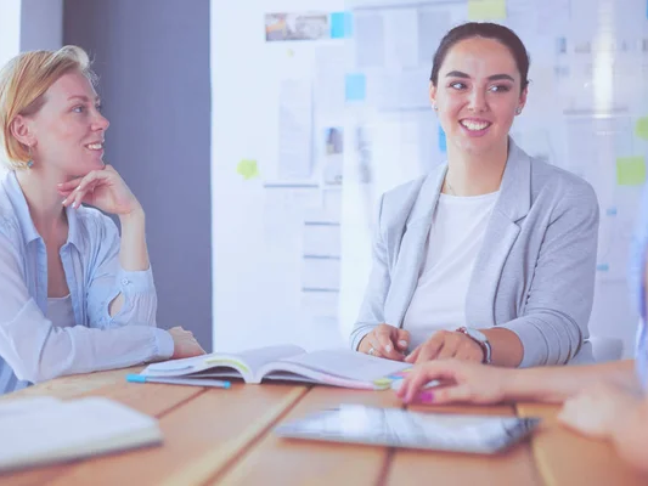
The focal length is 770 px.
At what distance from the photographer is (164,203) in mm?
3205

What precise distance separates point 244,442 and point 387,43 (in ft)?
7.68

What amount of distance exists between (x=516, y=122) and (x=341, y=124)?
0.65m

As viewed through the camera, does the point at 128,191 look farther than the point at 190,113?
No

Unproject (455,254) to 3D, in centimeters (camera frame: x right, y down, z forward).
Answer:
(32, 3, 188)

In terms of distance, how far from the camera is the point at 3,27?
2.94 m

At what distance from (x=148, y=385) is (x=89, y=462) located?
486 millimetres

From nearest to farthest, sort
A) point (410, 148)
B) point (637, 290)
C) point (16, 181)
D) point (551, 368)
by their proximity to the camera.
point (637, 290) → point (551, 368) → point (16, 181) → point (410, 148)

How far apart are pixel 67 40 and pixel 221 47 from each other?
27.5 inches

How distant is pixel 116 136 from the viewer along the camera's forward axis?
10.6ft

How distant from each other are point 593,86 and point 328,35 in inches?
39.3

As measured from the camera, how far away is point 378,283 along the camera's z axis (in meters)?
2.00

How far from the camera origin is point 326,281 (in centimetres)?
300

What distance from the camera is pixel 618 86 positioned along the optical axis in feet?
9.12

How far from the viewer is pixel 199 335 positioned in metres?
3.15

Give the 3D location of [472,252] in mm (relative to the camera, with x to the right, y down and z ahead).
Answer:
(355, 22, 1856)

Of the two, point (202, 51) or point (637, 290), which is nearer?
point (637, 290)

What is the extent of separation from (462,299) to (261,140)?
147cm

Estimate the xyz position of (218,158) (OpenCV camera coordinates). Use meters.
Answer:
(-0.43, -0.34, 3.10)

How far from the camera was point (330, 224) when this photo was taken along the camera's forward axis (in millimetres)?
2993

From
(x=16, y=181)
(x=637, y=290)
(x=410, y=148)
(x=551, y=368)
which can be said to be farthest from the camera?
(x=410, y=148)

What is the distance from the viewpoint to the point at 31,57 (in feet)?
6.08
